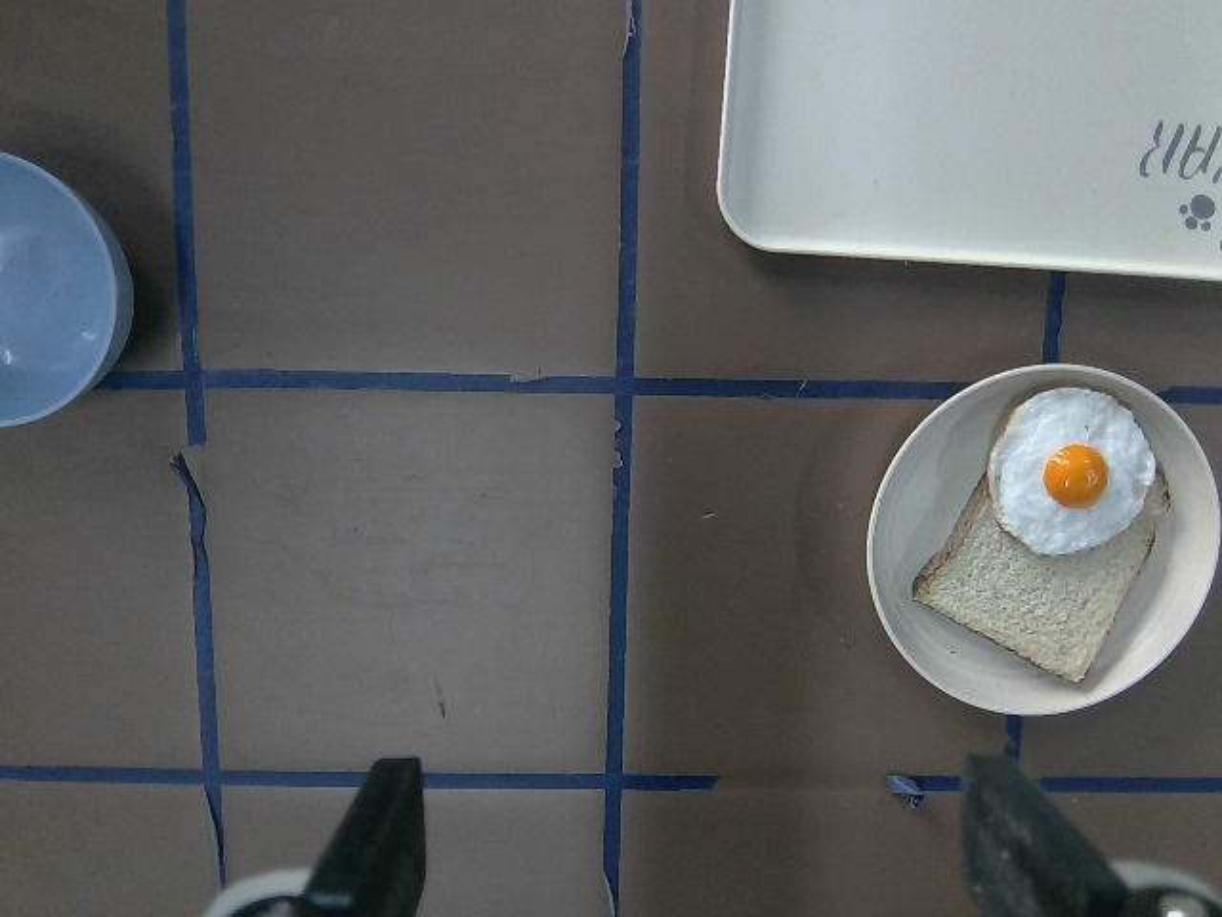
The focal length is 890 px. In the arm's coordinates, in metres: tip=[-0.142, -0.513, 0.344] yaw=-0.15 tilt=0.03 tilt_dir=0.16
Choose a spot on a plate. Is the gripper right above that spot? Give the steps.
Plate: at (936, 469)
Going straight down, the gripper lands at: (626, 499)
Offset right in the image: about 0.176 m
Offset up in the image: about 0.014 m
Image right, in the arm's axes = (cos(yaw), sin(yaw)) = (cos(-0.15), sin(-0.15)) = (0.989, -0.149)
Image up, in the arm's axes = (-sin(yaw), cos(yaw)) = (0.149, 0.989)
Move = offset right * image right + offset up * image up = 0.176 * (0.989, -0.149) + 0.014 * (0.149, 0.989) = (0.176, -0.012) m
Goal = tip + move = (-0.142, -0.513) + (0.176, -0.012) = (0.034, -0.525) m
Length of the move = sqrt(0.176^2 + (-0.012)^2) = 0.176 m
Lined up (within 0.02 m)? 0.176 >= 0.02, so no
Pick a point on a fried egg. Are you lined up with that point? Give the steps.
Fried egg: at (1072, 463)
Going straight down, the gripper lands at: (626, 499)
Offset right in the image: about 0.239 m
Offset up in the image: about 0.018 m
Image right, in the arm's axes = (cos(yaw), sin(yaw)) = (cos(-0.15), sin(-0.15)) = (0.989, -0.149)
Image up, in the arm's axes = (-sin(yaw), cos(yaw)) = (0.149, 0.989)
Move = offset right * image right + offset up * image up = 0.239 * (0.989, -0.149) + 0.018 * (0.149, 0.989) = (0.239, -0.018) m
Goal = tip + move = (-0.142, -0.513) + (0.239, -0.018) = (0.097, -0.531) m
Length of the move = sqrt(0.239^2 + (-0.018)^2) = 0.240 m
Lined up (within 0.02 m)? 0.240 >= 0.02, so no
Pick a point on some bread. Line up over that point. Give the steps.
Bread: at (1045, 606)
Going straight down, the gripper lands at: (626, 499)
Offset right in the image: about 0.234 m
Offset up in the image: about -0.065 m
Image right, in the arm's axes = (cos(yaw), sin(yaw)) = (cos(-0.15), sin(-0.15)) = (0.989, -0.149)
Image up, in the arm's axes = (-sin(yaw), cos(yaw)) = (0.149, 0.989)
Move = offset right * image right + offset up * image up = 0.234 * (0.989, -0.149) + (-0.065) * (0.149, 0.989) = (0.222, -0.099) m
Goal = tip + move = (-0.142, -0.513) + (0.222, -0.099) = (0.080, -0.612) m
Length of the move = sqrt(0.222^2 + (-0.099)^2) = 0.243 m
Already lined up (within 0.02 m)? 0.243 >= 0.02, so no
